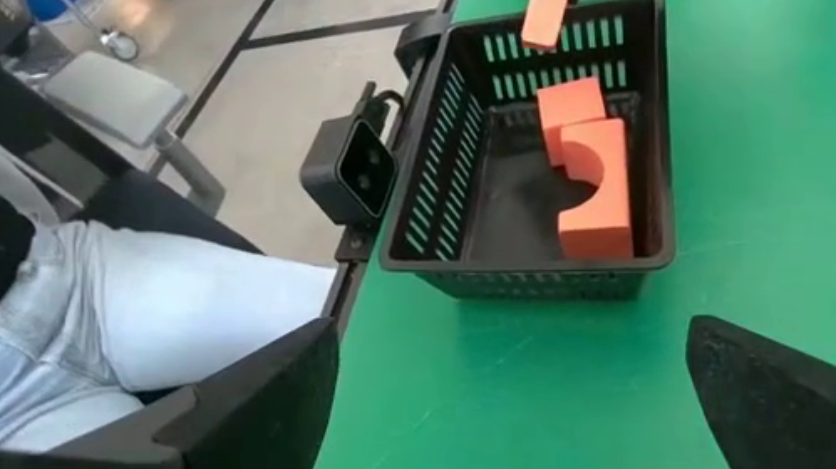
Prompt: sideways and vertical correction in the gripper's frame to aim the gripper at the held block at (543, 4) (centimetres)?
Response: 2.5 centimetres to the right and 7.1 centimetres up.

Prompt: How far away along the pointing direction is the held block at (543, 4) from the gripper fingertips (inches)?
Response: About 5.9 inches.

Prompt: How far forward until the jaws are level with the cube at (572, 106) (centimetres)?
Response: About 17.2 centimetres.

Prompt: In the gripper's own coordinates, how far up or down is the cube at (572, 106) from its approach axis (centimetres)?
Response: 2.7 centimetres up.

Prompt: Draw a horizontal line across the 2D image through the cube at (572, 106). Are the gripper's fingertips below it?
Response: Yes.

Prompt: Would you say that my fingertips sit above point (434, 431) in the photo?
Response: Yes.

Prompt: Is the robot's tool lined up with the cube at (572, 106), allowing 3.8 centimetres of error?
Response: No.

